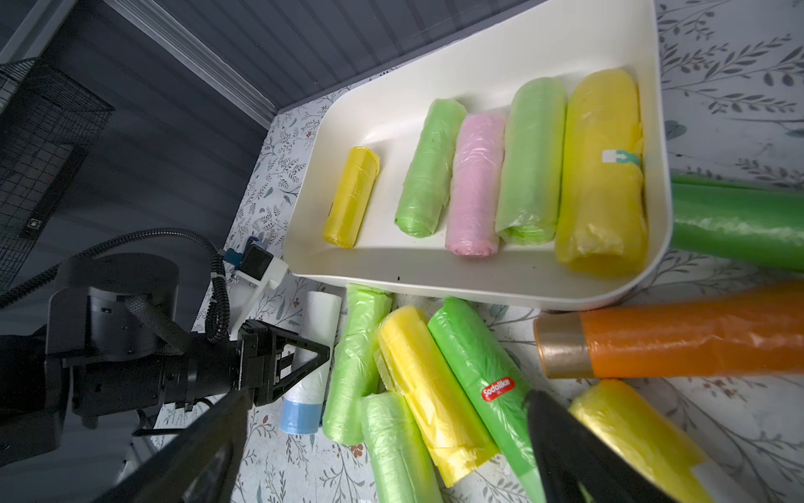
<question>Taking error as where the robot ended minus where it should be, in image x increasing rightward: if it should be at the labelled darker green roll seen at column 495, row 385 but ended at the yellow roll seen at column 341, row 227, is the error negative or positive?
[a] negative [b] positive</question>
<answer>[a] negative</answer>
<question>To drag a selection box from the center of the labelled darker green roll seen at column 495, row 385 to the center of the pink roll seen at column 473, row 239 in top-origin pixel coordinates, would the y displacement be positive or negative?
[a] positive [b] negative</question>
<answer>[b] negative</answer>
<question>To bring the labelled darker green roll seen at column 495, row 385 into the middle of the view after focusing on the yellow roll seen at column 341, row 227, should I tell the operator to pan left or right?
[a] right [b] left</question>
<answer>[a] right</answer>
